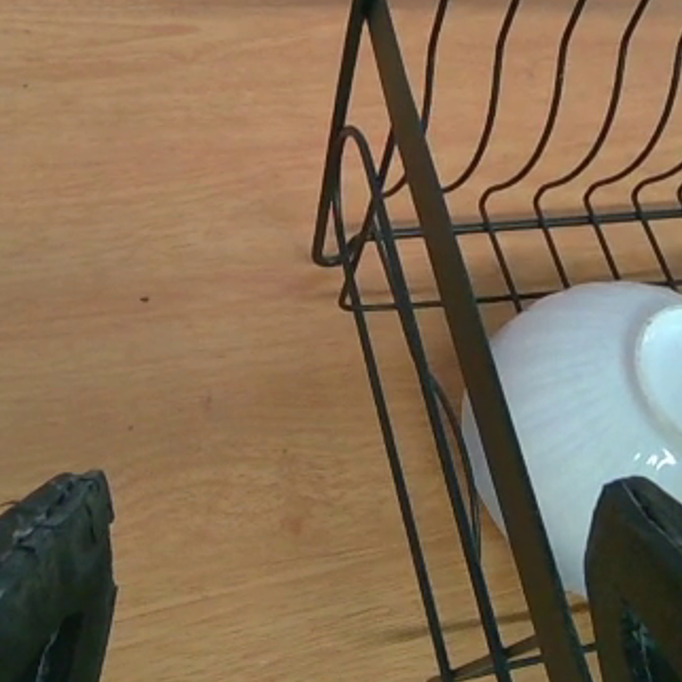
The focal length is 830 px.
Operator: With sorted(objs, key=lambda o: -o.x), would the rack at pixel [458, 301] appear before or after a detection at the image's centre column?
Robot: before
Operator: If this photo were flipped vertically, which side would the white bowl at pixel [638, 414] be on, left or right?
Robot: right
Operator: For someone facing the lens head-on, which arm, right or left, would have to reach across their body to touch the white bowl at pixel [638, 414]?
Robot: right
